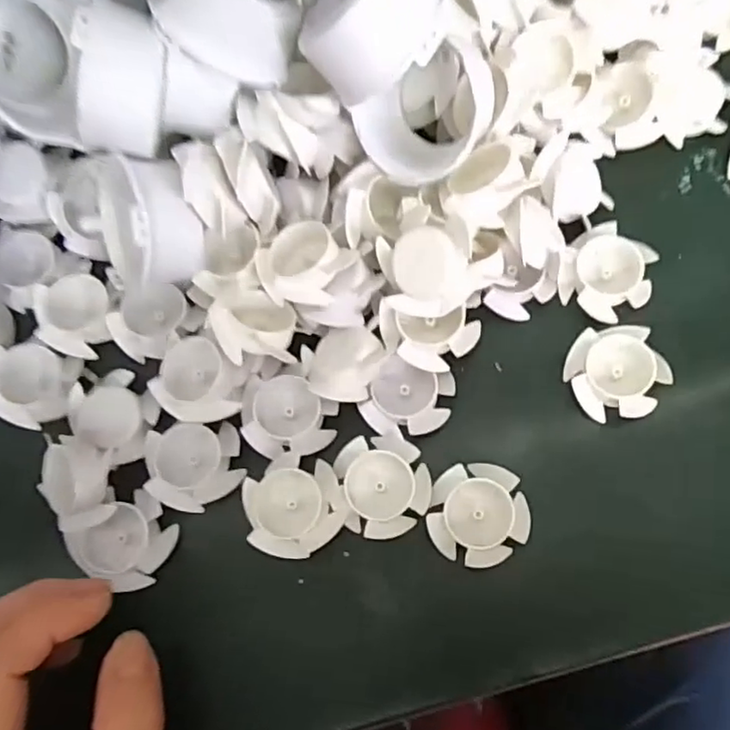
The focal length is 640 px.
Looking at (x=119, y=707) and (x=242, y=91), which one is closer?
(x=119, y=707)

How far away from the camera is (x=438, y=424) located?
0.27m

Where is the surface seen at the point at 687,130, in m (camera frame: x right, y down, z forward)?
(0.148, -0.106, 0.293)

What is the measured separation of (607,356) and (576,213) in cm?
6.5

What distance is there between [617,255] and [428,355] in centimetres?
9.6

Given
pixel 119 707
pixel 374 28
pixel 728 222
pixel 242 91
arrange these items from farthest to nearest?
pixel 728 222 → pixel 242 91 → pixel 374 28 → pixel 119 707

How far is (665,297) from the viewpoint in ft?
0.92

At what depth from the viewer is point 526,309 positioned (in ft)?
0.93

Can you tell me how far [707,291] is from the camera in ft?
0.91

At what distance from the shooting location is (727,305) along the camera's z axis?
27.5cm

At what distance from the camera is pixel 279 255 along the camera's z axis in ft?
0.88

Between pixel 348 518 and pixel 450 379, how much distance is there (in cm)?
7.2

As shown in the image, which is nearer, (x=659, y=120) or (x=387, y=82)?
(x=387, y=82)

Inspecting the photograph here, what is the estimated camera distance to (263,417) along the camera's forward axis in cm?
27.1

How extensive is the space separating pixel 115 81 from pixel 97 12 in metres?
0.02

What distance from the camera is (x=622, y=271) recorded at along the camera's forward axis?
279 mm

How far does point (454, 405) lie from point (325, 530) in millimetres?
77

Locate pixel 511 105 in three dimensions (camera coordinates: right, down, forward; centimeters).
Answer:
(6.1, -10.5, 26.9)

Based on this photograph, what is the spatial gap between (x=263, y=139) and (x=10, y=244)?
13.4cm

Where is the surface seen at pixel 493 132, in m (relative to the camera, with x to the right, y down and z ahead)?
(0.053, -0.094, 0.267)

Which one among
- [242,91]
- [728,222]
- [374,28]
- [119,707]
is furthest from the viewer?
[728,222]

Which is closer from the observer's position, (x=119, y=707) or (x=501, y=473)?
(x=119, y=707)

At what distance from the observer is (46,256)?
301 millimetres
